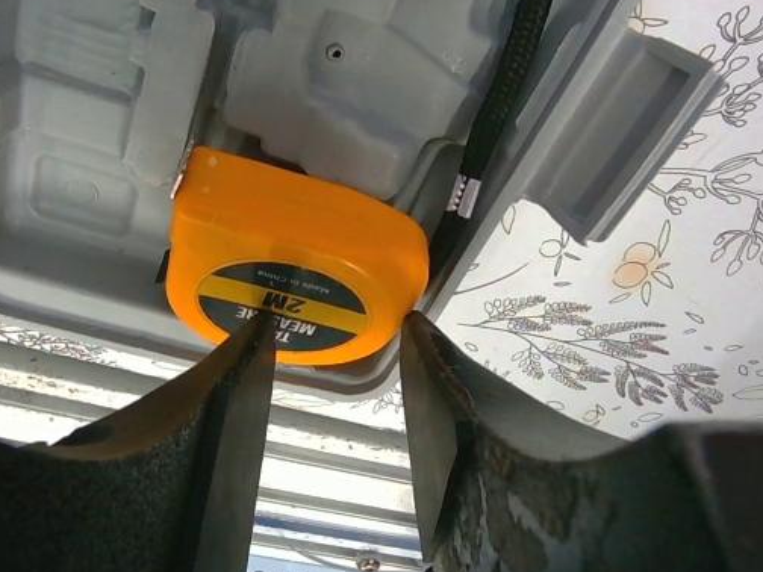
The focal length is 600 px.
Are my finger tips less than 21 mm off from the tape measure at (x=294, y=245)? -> nope
